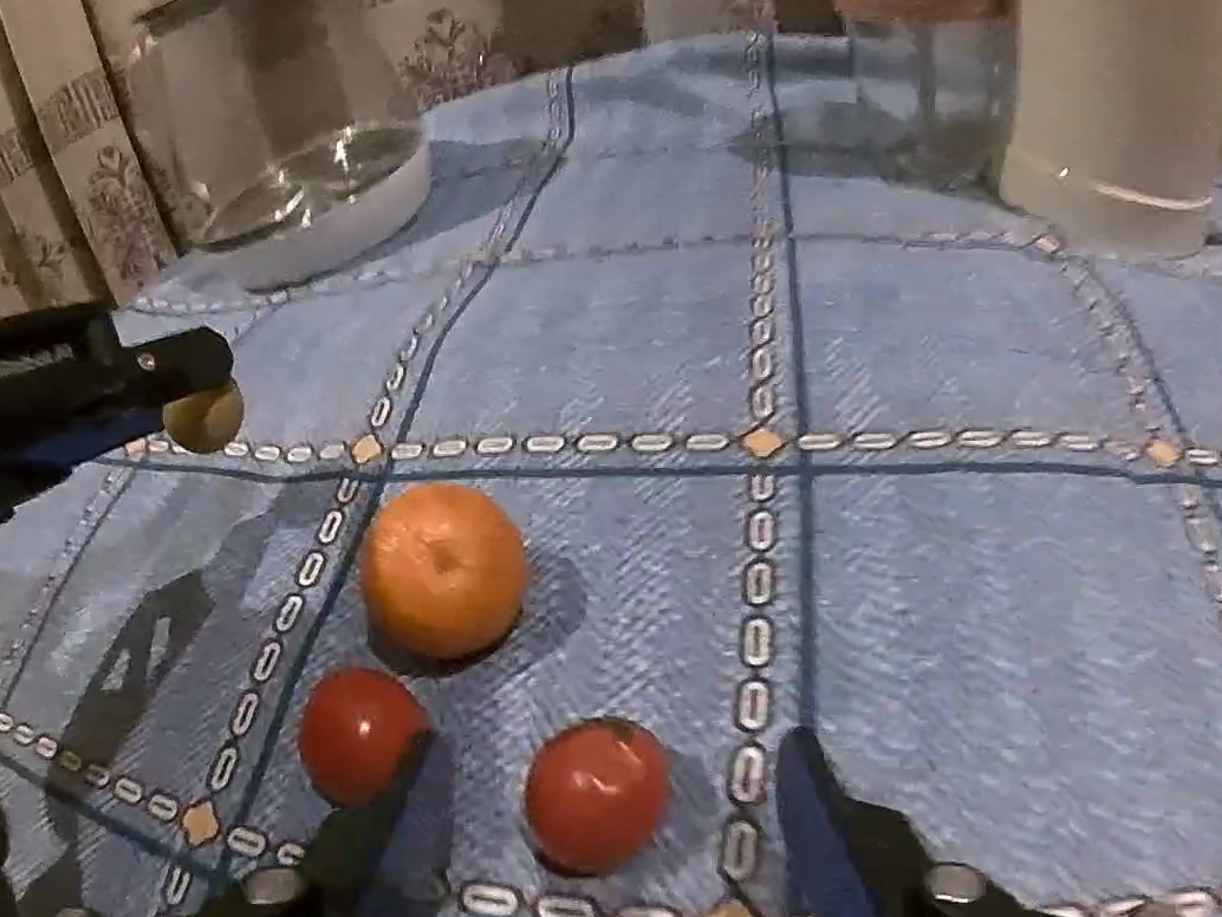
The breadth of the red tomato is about 3 centimetres.
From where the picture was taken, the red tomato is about 12 centimetres away.
